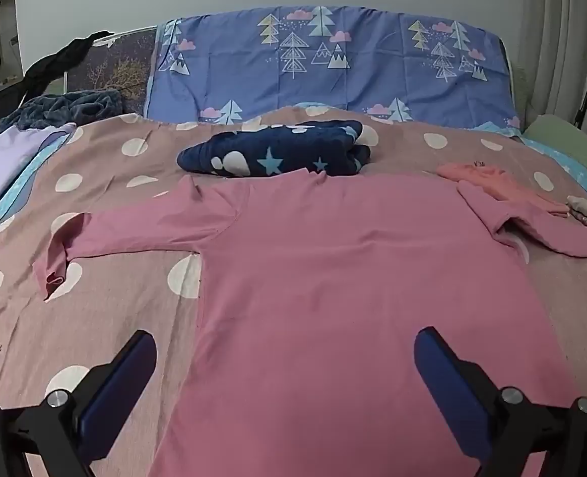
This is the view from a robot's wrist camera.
<question>Please identify which of the point at (534, 271) and the point at (381, 43) is nearest the camera.</question>
<answer>point at (534, 271)</answer>
<question>From the camera, how far is the point at (253, 228)? I need it in centimetres.</question>
<answer>39.5</answer>
<question>Give me the range from the camera to the point at (62, 91). I need it in centimetres.</question>
<answer>99.7</answer>
